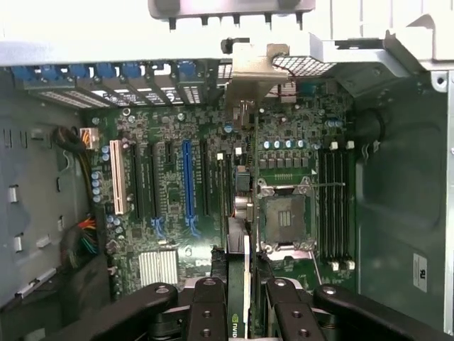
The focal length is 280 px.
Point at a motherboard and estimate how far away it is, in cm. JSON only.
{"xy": [175, 172], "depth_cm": 33.6}
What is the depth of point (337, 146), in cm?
32.5
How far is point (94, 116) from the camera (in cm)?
32.7
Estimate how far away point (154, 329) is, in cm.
9.2
